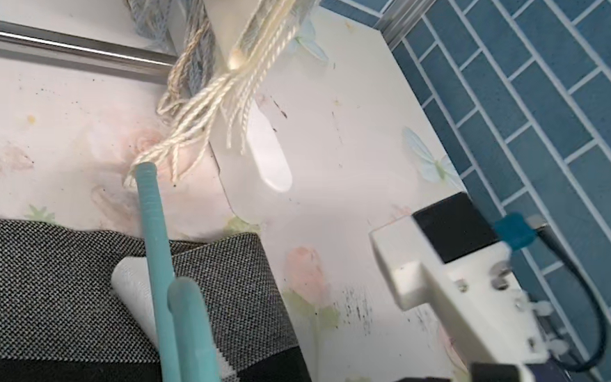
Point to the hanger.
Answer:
(194, 348)

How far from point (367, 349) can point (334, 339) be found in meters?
0.032

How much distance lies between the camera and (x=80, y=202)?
0.279 metres

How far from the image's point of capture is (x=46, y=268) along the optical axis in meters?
0.233

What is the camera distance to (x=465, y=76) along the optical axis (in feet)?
2.390

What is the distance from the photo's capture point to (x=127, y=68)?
0.338 metres

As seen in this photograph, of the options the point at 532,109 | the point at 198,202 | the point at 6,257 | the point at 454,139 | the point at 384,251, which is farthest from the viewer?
the point at 454,139

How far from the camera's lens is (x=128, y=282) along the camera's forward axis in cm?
25.2

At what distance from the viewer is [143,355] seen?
244 mm

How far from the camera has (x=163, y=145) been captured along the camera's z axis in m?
0.333

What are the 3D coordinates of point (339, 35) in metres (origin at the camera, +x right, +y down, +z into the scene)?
(0.038, -0.199, 0.682)

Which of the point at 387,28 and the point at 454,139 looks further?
the point at 387,28

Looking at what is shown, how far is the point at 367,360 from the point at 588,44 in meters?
0.464

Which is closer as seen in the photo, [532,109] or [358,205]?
[358,205]

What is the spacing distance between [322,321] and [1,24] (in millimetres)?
292

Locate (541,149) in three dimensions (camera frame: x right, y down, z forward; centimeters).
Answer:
(27.8, -4.4, 64.4)

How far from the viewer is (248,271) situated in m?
0.319

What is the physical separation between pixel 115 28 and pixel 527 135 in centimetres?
51.6
